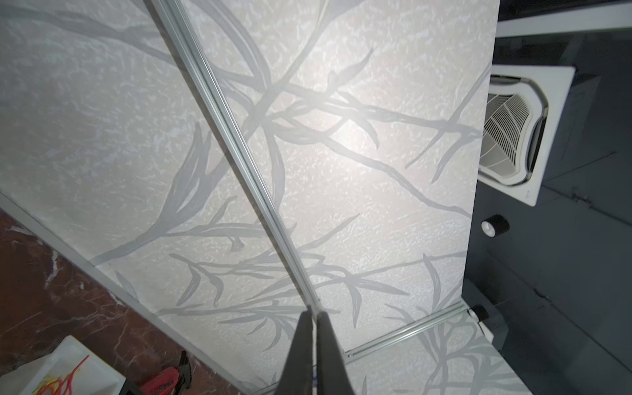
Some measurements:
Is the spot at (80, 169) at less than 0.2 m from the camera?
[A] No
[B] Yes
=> A
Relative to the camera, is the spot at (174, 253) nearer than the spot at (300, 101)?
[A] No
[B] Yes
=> A
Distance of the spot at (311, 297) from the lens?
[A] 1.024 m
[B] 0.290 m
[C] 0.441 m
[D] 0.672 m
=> D
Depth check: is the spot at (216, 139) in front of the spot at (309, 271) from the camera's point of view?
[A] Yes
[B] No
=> A
